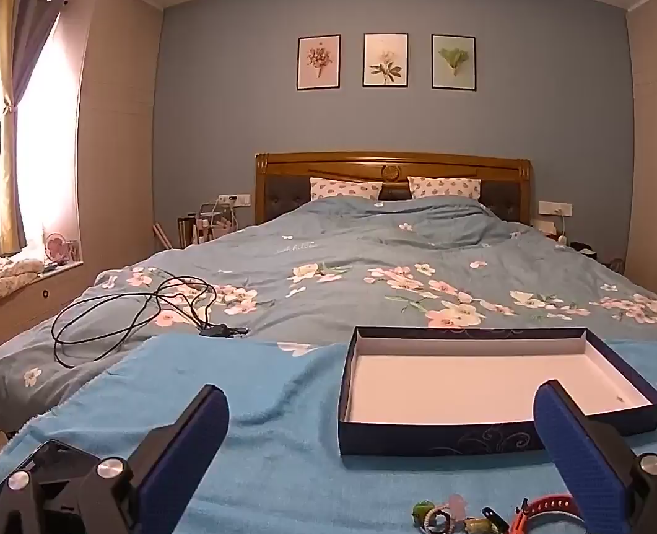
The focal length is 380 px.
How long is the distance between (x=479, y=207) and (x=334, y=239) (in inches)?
41.47

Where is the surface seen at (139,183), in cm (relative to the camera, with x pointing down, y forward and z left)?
(-63.0, 258.6, 144.6)

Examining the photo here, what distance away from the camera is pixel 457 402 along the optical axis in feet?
1.075

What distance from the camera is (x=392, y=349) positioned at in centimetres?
43.2

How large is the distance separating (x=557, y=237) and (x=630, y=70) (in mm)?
1459

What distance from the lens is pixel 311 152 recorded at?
2.446 metres

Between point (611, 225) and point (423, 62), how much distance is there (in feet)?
5.720

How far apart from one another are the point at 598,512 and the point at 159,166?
123.38 inches

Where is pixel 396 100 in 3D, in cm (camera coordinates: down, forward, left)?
(-108.4, 228.8, -41.6)

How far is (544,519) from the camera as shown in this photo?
17.8 cm

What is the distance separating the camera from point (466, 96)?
86.07 inches

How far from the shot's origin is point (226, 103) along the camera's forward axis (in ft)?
8.249

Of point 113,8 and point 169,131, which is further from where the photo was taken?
point 169,131

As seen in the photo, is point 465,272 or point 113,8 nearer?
point 465,272

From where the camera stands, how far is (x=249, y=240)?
1.556 m

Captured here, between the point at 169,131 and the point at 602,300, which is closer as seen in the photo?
the point at 602,300

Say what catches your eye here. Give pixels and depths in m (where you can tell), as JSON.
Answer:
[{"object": "black cable", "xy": [141, 313]}, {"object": "open dark-blue box", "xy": [441, 437], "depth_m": 0.254}]

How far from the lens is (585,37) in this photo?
6.144ft
